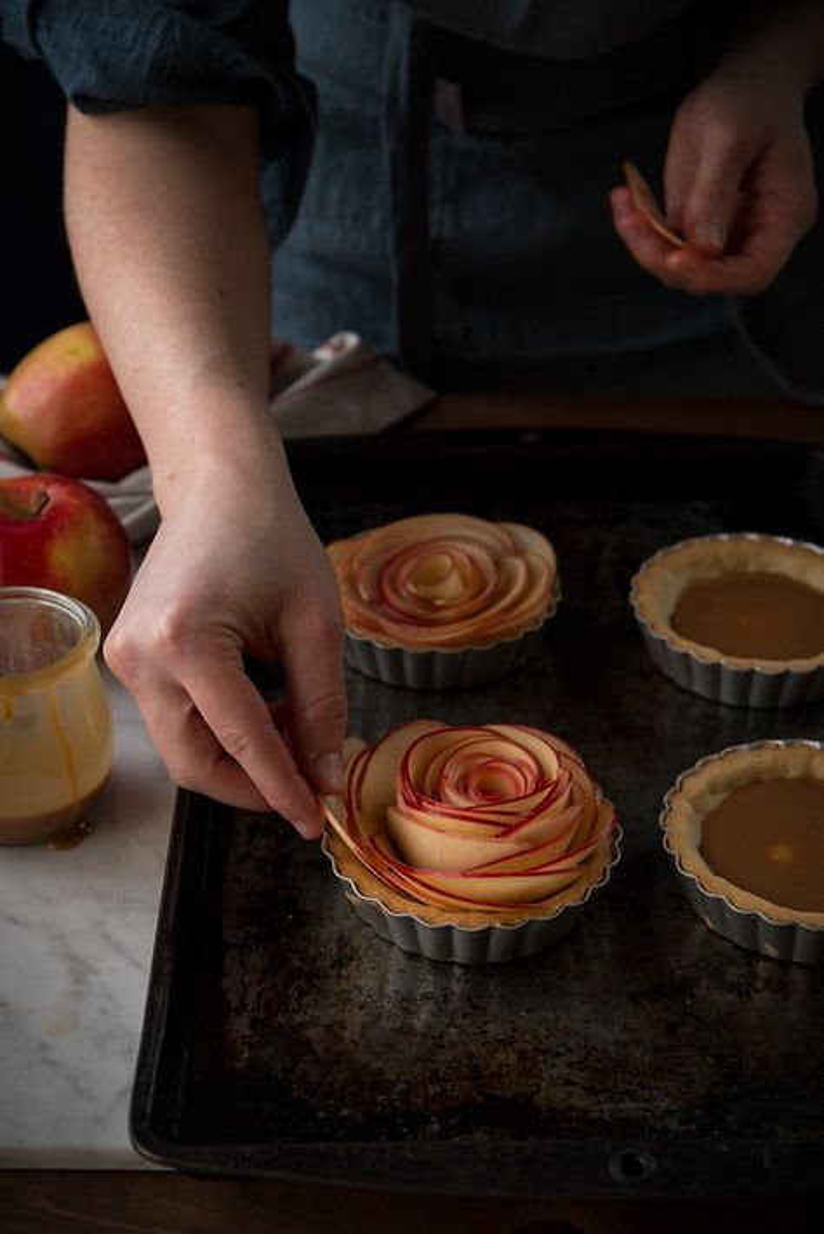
Q: hey which is further back, the thin apple slice seen at (649,205) or the apple rose tartlet seen at (470,838)
A: the thin apple slice
Q: How wide is the apple rose tartlet seen at (470,838) from the gripper's point of view? Measure in millimeters.
A: roughly 105 millimetres
Q: The apple rose tartlet seen at (470,838) and the thin apple slice seen at (649,205): distance? Measure in millimeters.
A: roughly 314 millimetres
